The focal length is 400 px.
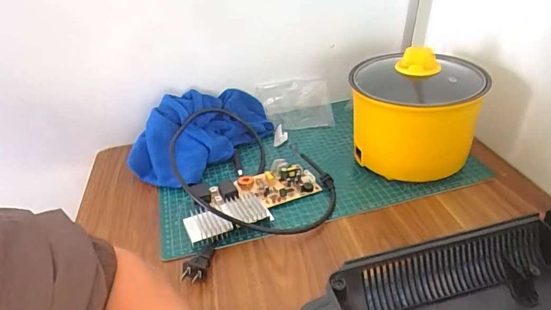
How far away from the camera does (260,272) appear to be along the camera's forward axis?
1.442ft

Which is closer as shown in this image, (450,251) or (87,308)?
(87,308)

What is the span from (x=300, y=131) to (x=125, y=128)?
0.349 metres

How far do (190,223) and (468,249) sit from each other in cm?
29.9

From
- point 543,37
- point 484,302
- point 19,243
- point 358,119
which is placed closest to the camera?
point 19,243

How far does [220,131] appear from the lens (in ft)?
2.100

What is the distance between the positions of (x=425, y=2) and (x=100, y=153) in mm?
612

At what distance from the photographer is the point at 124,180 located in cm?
61.4

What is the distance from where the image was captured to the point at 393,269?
1.164 ft

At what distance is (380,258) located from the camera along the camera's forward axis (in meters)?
0.351

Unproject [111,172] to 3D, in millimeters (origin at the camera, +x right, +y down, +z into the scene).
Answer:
(-264, 28, 643)

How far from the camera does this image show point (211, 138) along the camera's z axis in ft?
2.037

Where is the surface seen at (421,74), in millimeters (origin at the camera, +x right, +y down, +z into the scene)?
(184, -102, 504)

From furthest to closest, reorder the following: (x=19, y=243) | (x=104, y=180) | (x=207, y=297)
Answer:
(x=104, y=180) → (x=207, y=297) → (x=19, y=243)

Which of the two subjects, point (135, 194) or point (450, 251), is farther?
point (135, 194)

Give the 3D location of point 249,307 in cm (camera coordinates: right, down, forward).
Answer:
(-2.6, 15.3, 40.0)

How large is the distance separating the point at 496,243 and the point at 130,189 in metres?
0.474

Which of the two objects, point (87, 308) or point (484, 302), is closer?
point (87, 308)

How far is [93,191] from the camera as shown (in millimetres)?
601

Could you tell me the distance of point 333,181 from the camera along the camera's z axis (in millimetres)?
549

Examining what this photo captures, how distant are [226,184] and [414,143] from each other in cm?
25.2

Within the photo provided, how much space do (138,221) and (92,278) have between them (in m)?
0.256

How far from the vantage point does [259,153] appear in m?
0.649
